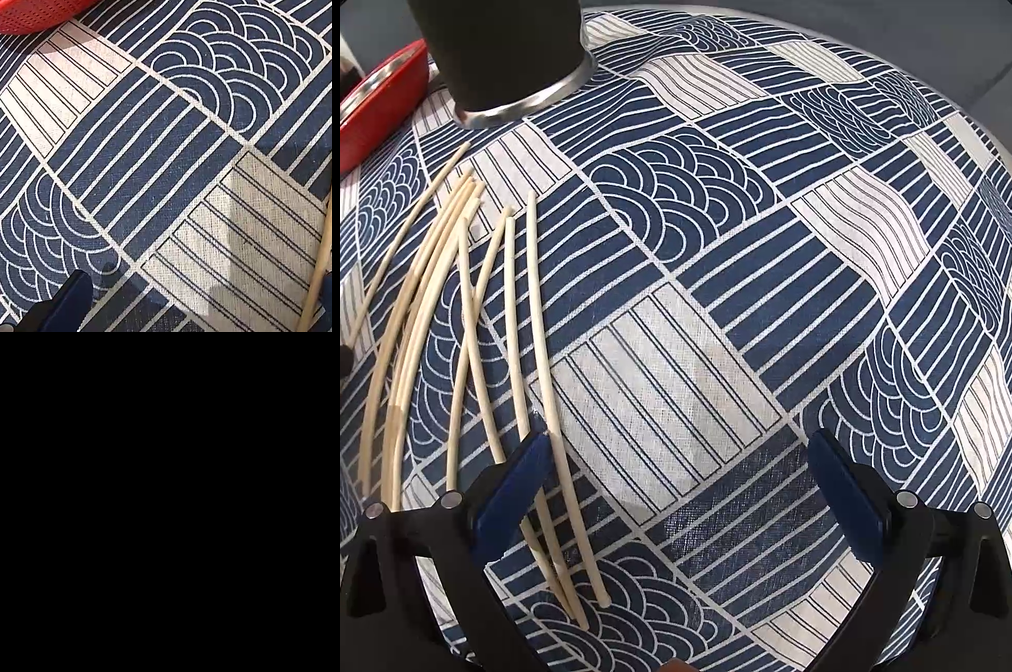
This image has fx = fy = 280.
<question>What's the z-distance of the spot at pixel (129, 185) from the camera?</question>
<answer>5.1 inches.</answer>
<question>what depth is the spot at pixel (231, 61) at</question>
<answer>5.2 inches.</answer>
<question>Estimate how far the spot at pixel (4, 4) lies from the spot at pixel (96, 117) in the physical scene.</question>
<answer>3.1 inches.</answer>
